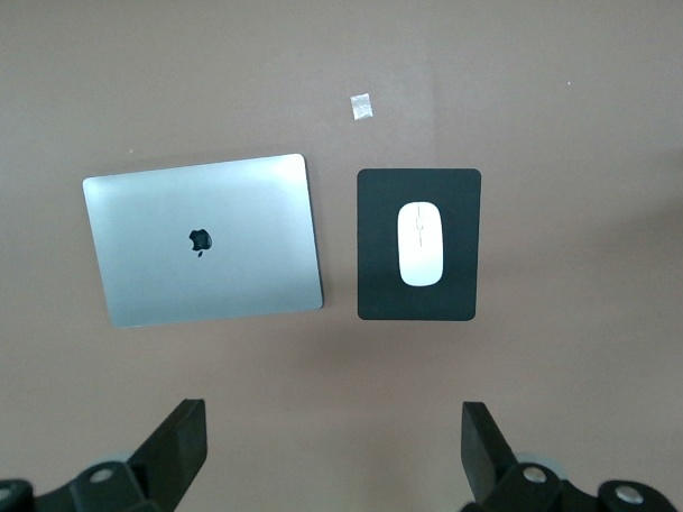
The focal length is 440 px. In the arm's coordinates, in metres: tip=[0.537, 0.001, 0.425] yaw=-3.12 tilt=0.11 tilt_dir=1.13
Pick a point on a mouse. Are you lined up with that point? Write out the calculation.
Mouse: pixel (420, 231)
Going straight down, the gripper lands at: (370, 233)
Offset right in the image ~ 0.067 m
Offset up in the image ~ 0.002 m
Image right, in the arm's axes = (cos(yaw), sin(yaw)) = (cos(-3.12), sin(-3.12)) = (-1.000, -0.022)
Image up, in the arm's axes = (-sin(yaw), cos(yaw)) = (0.022, -1.000)
Move = offset right * image right + offset up * image up = 0.067 * (-1.000, -0.022) + 0.002 * (0.022, -1.000) = (-0.067, -0.003) m
Target = tip + move = (0.537, 0.001) + (-0.067, -0.003) = (0.470, -0.002) m
Length of the move = sqrt((-0.067)**2 + (-0.003)**2) = 0.067 m
Lined up (within 0.02 m)? 0.067 >= 0.02, so no
